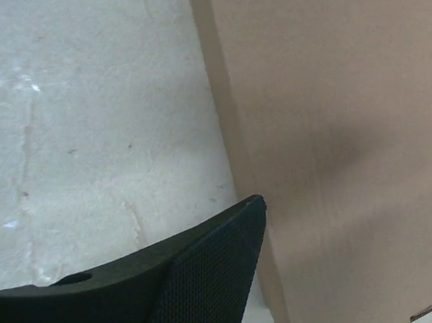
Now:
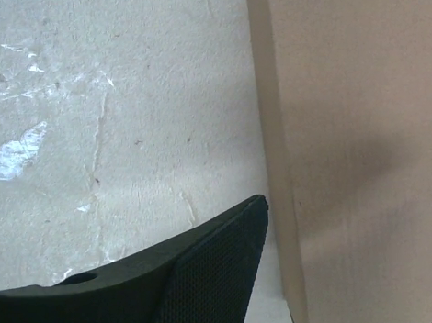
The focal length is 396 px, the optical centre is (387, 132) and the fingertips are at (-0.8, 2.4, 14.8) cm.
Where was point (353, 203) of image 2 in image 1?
[322, 201]
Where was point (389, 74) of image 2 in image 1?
[347, 69]
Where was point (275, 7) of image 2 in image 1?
[215, 7]
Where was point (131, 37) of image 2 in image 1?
[58, 38]
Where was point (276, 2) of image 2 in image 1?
[216, 2]
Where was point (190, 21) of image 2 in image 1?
[125, 21]
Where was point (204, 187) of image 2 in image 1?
[149, 195]
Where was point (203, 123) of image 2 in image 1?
[145, 128]
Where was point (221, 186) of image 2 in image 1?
[168, 193]
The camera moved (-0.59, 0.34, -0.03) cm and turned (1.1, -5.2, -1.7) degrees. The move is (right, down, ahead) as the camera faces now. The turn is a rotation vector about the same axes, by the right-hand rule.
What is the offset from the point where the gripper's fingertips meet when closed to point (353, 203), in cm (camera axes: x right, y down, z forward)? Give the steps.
Same point in image 1: (322, 201)
Lens distortion: small
Without the rotation = (322, 201) rotated by (-1.1, 5.2, 1.7) degrees = (356, 207)
Disparity in y = 207 - 203 = 4 px, too small to triangulate
Depth ≈ 16.7 cm
Right of the camera = (x - centre x) × depth / focal length = (353 - 387) × 16.7 / 396 = -1.4 cm
Down from the camera = (y - centre y) × depth / focal length = (203 - 132) × 16.7 / 396 = 3.0 cm
From the fingertips = (right, down, depth) - fingertips = (-1.4, 3.0, 16.7) - (-0.8, 2.4, 14.8) = (-0.6, 0.6, 1.9) cm
Would the fingertips close on that exact spot? maybe
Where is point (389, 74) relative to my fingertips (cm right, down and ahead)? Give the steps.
Same point in image 1: (347, 69)
Lens distortion: small
Without the rotation = (347, 69) rotated by (-1.1, 5.2, 1.7) degrees = (385, 76)
Disparity in x = 385 - 389 = -4 px, too small to triangulate
Depth ≈ 16.4 cm
Right of the camera = (x - centre x) × depth / focal length = (389 - 387) × 16.4 / 396 = 0.1 cm
Down from the camera = (y - centre y) × depth / focal length = (74 - 132) × 16.4 / 396 = -2.4 cm
From the fingertips = (right, down, depth) - fingertips = (0.1, -2.4, 16.4) - (-0.8, 2.4, 14.8) = (0.9, -4.8, 1.6) cm
Would the fingertips close on that exact spot? no
